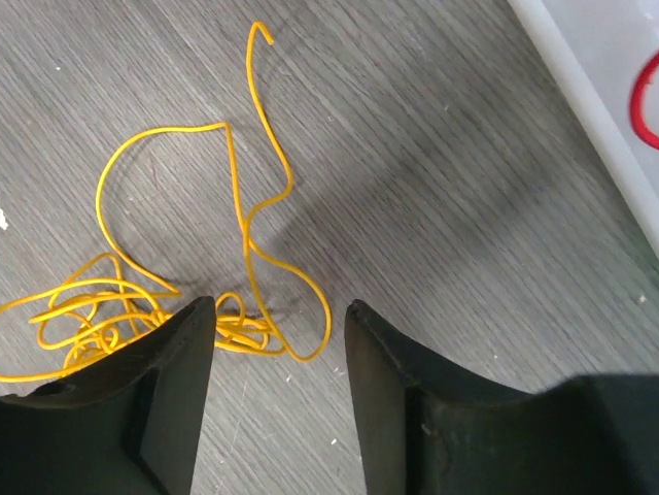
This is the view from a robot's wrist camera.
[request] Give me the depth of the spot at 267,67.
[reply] Approximately 17.6 centimeters.
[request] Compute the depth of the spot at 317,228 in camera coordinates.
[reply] Approximately 18.4 centimeters.
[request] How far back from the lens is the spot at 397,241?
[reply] Approximately 17.9 centimeters.
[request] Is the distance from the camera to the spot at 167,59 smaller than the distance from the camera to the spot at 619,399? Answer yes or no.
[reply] No.
